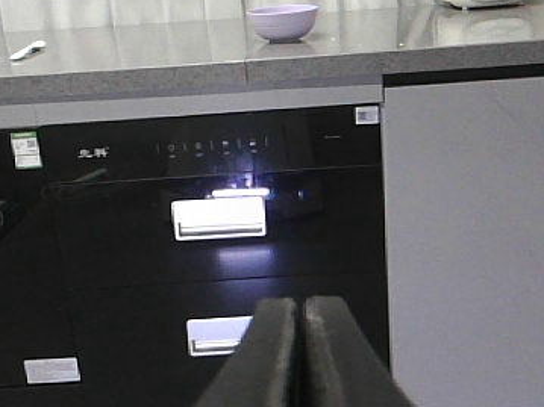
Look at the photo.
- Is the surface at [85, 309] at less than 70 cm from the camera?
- No
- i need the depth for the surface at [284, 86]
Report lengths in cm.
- Around 125.3 cm
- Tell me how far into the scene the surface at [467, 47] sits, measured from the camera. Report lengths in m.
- Around 1.203 m
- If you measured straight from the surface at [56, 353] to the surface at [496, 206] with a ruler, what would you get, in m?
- Around 0.859 m
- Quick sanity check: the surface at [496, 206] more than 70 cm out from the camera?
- Yes
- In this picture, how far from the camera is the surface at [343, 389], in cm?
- Around 8.9 cm
